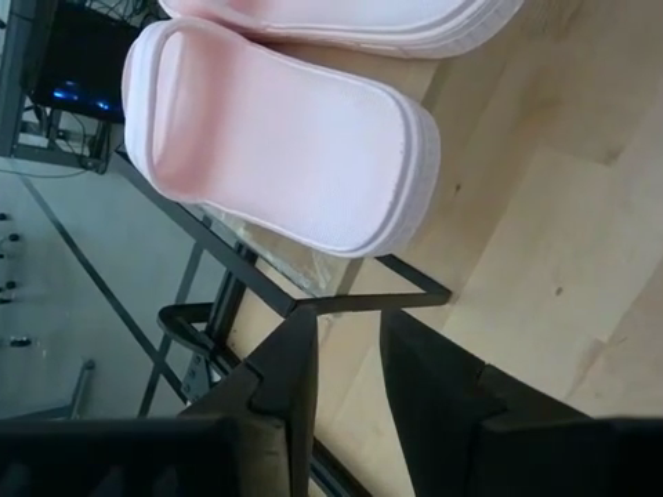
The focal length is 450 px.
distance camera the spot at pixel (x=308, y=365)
Maybe 7.8 cm.
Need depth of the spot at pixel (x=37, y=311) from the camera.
The camera is 307.0 cm from the spot at pixel (x=37, y=311).
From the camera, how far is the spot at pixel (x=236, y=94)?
It's roughly 23.5 cm from the lens.
